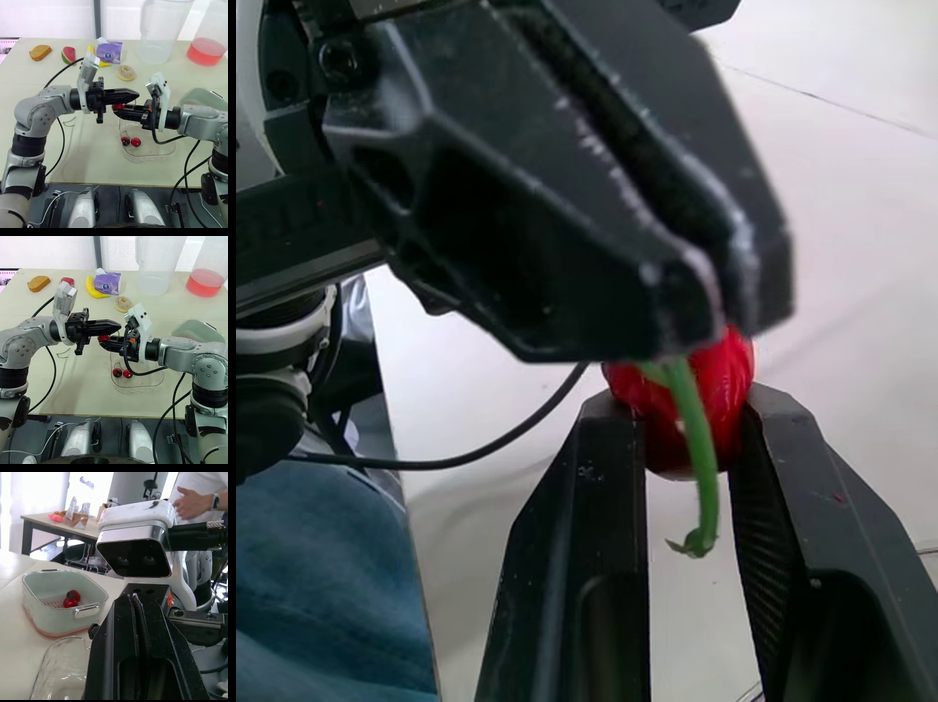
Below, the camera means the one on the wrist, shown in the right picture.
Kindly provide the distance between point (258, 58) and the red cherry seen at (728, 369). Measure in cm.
About 9.3 centimetres.
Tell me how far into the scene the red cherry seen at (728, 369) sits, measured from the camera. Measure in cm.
The red cherry seen at (728, 369) sits about 7.5 centimetres away.
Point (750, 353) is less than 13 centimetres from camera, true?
Yes.
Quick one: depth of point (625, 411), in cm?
Around 7.7 centimetres.
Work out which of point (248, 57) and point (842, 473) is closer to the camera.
It's point (842, 473).
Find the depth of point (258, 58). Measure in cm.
Depth: 10.1 centimetres.
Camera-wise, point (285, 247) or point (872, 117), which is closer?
Going with point (285, 247).
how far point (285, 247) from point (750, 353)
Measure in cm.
Around 7.3 centimetres.
